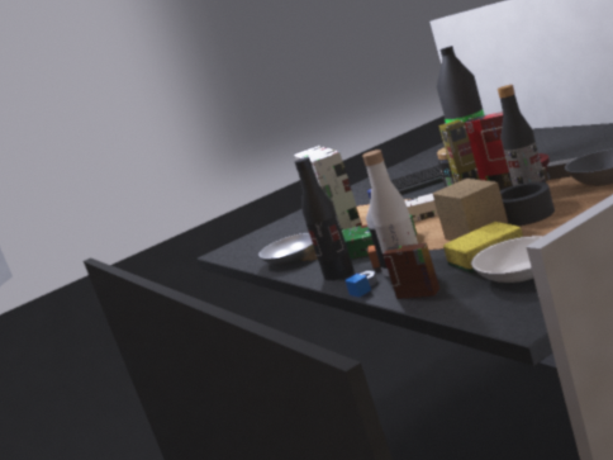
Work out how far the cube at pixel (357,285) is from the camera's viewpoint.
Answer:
124 cm
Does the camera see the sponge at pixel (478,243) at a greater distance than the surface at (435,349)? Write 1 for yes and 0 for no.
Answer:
0
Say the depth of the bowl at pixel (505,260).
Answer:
117 cm
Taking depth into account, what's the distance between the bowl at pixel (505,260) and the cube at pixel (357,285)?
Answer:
24 cm
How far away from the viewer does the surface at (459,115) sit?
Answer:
164 cm
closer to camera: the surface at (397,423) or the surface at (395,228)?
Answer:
the surface at (395,228)
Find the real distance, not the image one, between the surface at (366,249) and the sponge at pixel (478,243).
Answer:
28 cm
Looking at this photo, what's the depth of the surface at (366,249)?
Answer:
142 cm
